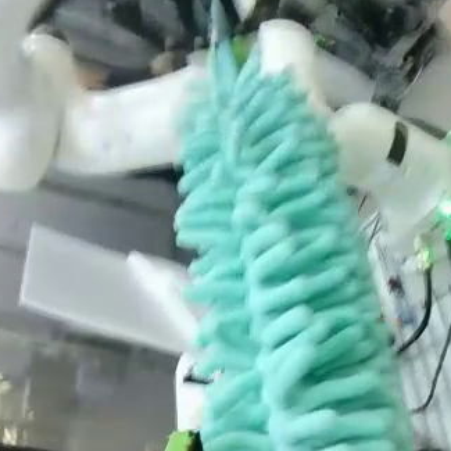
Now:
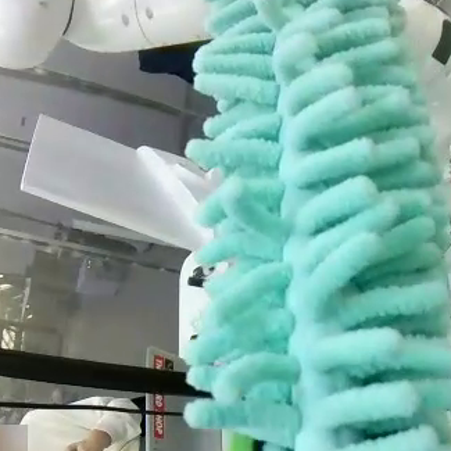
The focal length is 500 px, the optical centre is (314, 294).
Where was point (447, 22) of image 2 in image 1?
[399, 124]
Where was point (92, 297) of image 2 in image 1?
[91, 397]
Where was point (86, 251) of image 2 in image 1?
[84, 352]
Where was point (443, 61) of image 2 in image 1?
[398, 162]
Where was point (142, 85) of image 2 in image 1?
[127, 190]
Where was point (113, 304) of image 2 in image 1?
[111, 404]
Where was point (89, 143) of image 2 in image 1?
[82, 252]
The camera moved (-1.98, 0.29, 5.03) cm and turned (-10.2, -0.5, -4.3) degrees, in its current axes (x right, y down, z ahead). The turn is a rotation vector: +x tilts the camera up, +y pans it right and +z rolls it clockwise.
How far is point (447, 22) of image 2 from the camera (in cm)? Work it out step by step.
Same point in image 1: (399, 124)
Lens distortion: too large to triangulate
Depth by eye: about 51.7 cm
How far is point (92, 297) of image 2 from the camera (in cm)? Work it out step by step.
Same point in image 1: (91, 397)
Lens distortion: too large to triangulate
Depth by eye: about 260.9 cm
